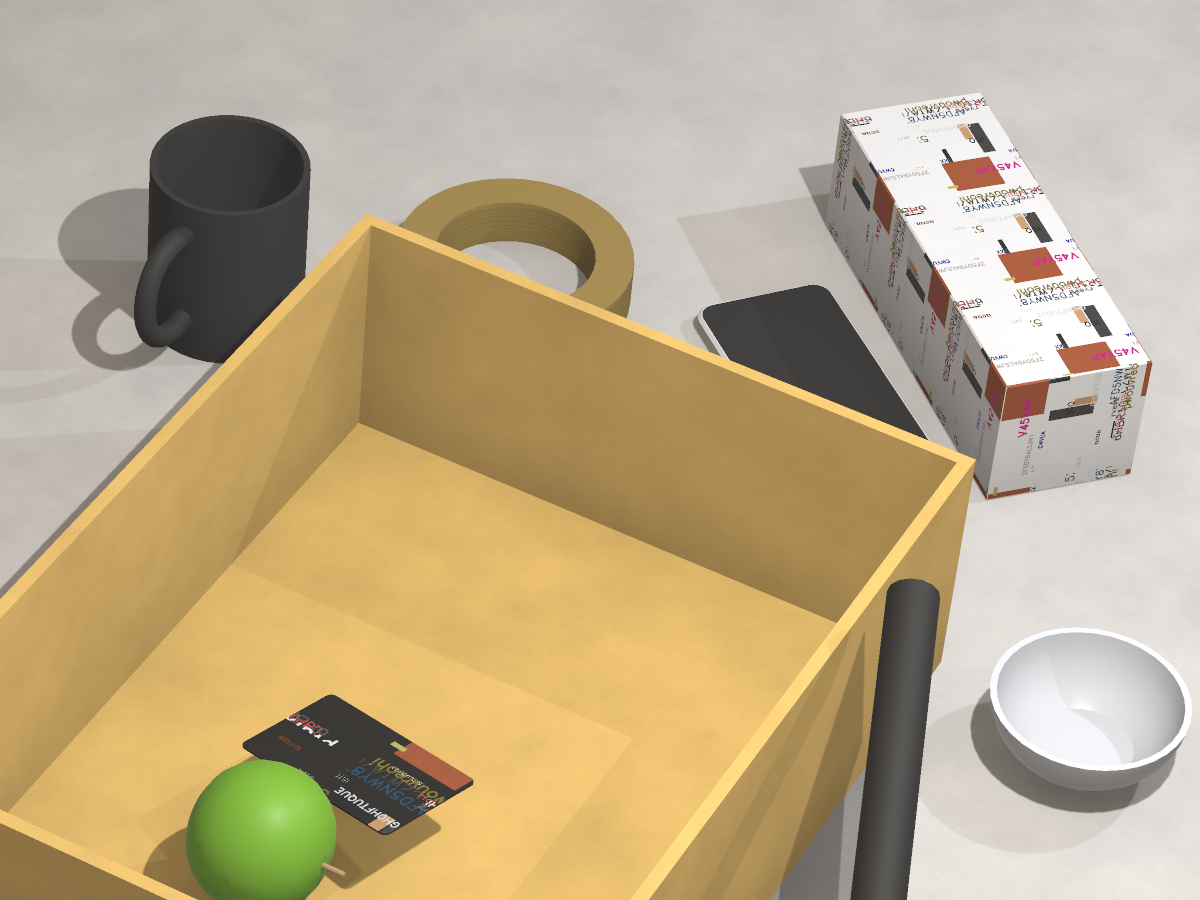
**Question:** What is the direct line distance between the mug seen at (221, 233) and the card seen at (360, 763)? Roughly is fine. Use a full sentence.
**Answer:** The Euclidean distance from the mug seen at (221, 233) to the card seen at (360, 763) measures 1 foot.

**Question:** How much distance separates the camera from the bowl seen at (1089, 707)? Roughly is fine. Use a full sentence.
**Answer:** Relative to the camera, the bowl seen at (1089, 707) sits at a depth of 7 feet.

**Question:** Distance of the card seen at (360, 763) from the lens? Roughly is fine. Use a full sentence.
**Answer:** The distance from the camera to the card seen at (360, 763) is 7 feet.

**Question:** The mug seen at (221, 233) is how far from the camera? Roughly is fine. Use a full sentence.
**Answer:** The range from the camera to the mug seen at (221, 233) is 7 feet.

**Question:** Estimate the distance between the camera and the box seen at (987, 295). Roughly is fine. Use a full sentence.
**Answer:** The range from the camera to the box seen at (987, 295) is 8 feet.

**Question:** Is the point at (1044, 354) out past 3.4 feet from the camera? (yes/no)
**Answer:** yes

